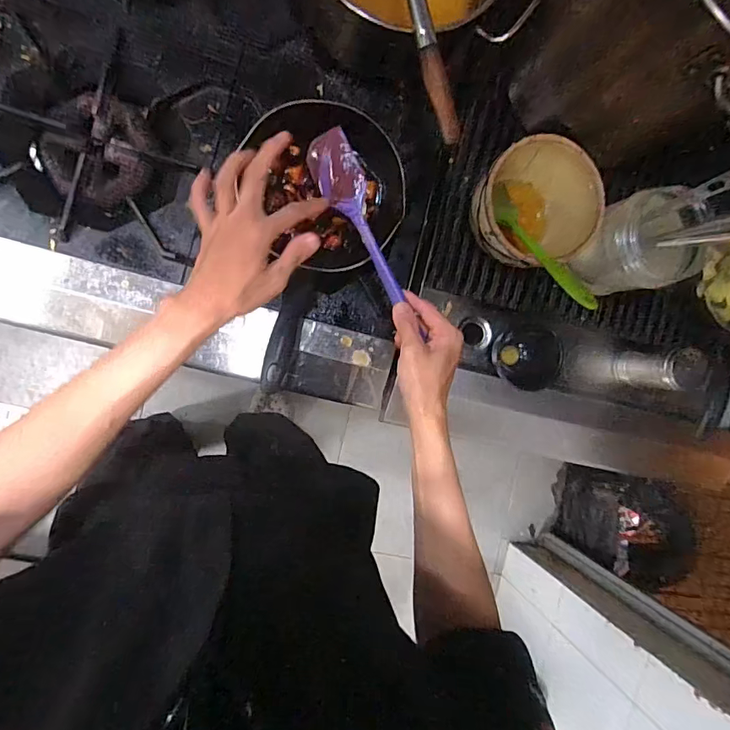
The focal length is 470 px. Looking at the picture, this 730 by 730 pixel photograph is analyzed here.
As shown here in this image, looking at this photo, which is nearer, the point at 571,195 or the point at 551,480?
the point at 571,195

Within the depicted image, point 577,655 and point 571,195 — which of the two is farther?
point 577,655

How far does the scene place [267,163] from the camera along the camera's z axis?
1.423ft

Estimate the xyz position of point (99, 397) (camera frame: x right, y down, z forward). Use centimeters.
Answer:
(-21.4, 2.7, 37.6)

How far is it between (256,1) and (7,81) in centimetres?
33.6

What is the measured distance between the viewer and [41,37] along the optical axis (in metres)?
0.590

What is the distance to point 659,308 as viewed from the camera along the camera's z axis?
73.7cm

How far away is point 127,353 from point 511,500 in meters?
1.604

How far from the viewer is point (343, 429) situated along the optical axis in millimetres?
1542

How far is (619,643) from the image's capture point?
113.2 cm

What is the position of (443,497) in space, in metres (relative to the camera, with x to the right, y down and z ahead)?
(0.077, 0.130, 0.468)

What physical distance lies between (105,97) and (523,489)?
1664 millimetres

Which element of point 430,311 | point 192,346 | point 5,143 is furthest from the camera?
point 5,143

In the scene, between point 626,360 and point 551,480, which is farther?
point 551,480

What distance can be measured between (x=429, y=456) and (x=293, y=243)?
0.246 meters

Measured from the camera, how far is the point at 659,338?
0.749 metres

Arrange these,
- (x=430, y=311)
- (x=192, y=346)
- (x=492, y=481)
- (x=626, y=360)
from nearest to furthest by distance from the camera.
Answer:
(x=192, y=346) → (x=430, y=311) → (x=626, y=360) → (x=492, y=481)

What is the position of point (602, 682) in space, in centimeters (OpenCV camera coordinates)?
(57.9, 77.4, 117.6)

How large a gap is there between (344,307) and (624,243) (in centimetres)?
35.7

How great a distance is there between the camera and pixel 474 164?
2.221ft

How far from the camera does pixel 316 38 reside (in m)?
0.641

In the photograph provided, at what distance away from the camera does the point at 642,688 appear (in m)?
1.050

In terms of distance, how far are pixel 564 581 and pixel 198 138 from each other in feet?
4.686
